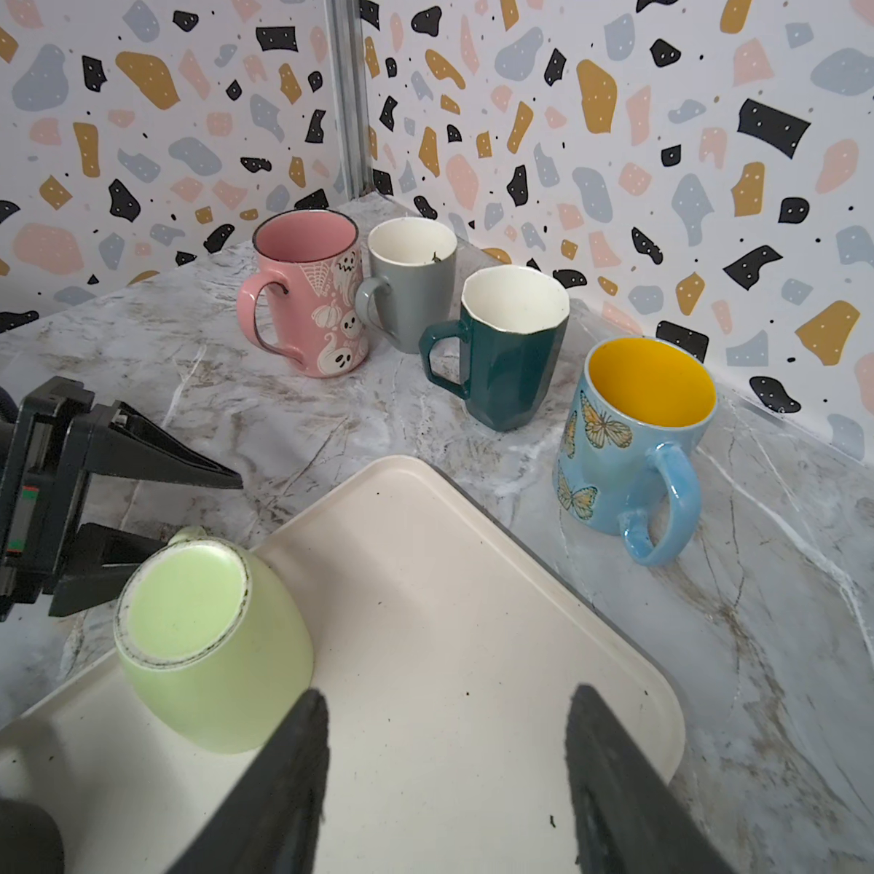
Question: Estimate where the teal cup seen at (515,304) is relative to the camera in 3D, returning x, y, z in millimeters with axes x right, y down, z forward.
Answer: (56, -100, 413)

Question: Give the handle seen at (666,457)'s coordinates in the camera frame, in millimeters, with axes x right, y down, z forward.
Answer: (128, 14, 290)

